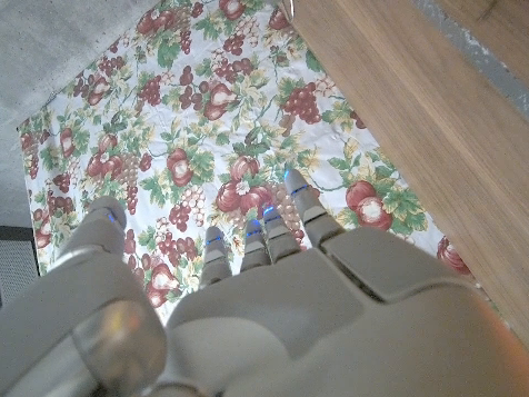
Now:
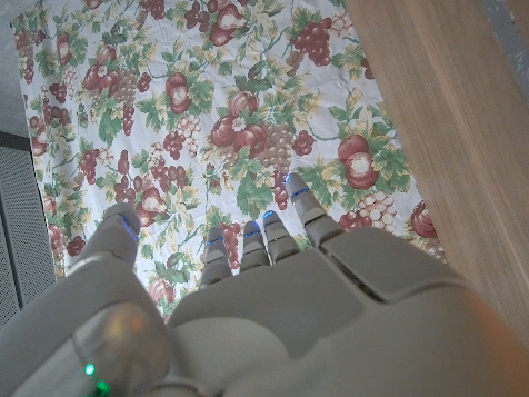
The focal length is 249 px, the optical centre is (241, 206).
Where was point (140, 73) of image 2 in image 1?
[141, 154]
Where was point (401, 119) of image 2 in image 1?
[402, 160]
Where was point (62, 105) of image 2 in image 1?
[66, 194]
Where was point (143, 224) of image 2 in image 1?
[155, 304]
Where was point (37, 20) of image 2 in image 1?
[42, 122]
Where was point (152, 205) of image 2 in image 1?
[163, 282]
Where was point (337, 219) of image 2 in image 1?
hidden
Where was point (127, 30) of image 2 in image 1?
[126, 118]
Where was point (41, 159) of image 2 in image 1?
[45, 251]
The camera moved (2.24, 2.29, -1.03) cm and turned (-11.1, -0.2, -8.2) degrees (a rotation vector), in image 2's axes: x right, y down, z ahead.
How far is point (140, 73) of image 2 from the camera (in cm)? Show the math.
Same point in image 1: (141, 154)
Lens distortion: small, but non-square pixels can throw off triangulation
Depth ≈ 62.2 cm
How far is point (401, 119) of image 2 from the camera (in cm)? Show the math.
Same point in image 1: (402, 160)
Lens distortion: small, but non-square pixels can throw off triangulation
Depth ≈ 41.1 cm
